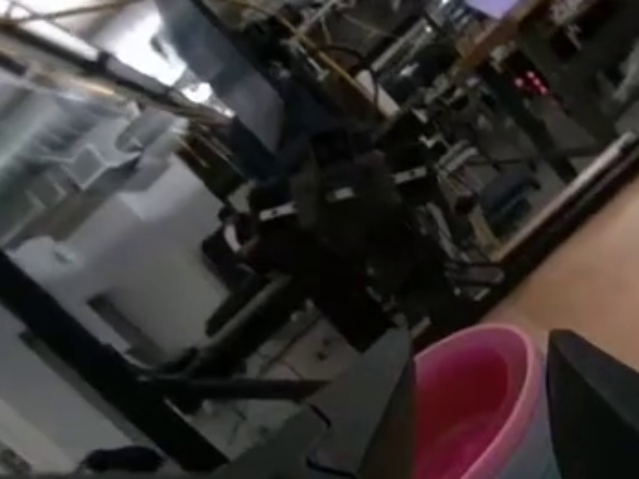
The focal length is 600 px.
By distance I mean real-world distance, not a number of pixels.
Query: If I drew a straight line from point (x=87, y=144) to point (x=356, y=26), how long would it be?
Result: About 8.3 ft
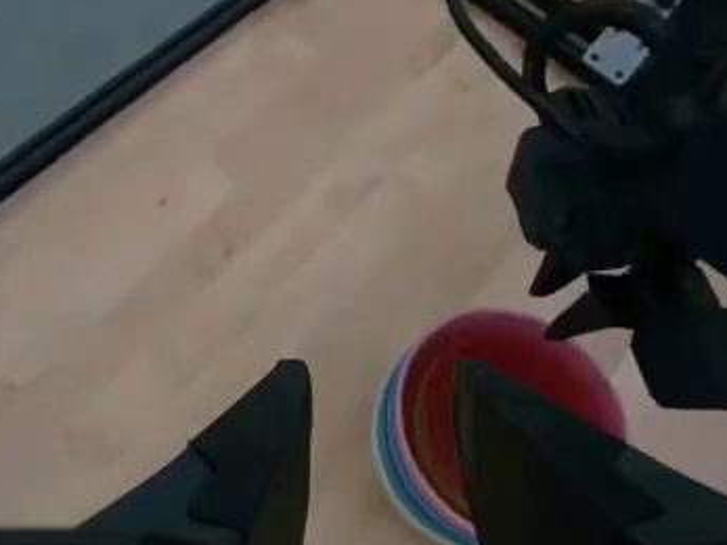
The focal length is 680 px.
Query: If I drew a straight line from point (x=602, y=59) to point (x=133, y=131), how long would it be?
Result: About 1.6 ft
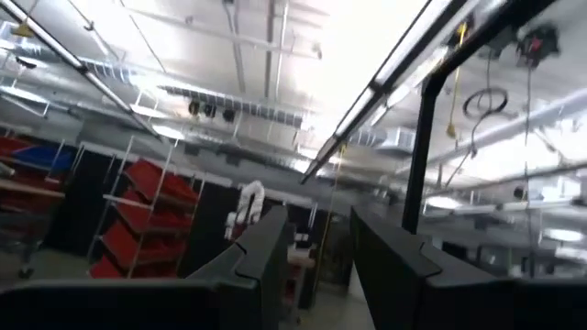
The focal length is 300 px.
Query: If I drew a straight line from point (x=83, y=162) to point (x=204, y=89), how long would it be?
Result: About 5.9 ft
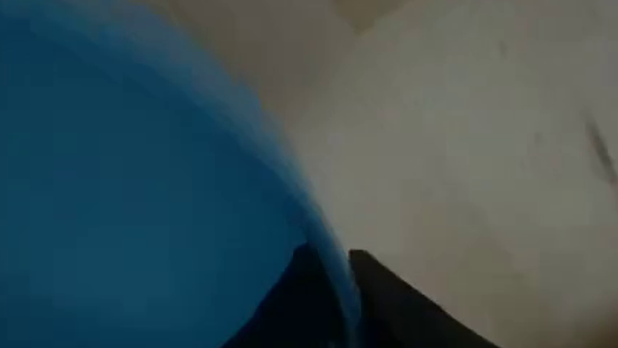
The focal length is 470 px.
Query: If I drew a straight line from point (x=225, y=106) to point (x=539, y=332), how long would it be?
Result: About 0.6 ft
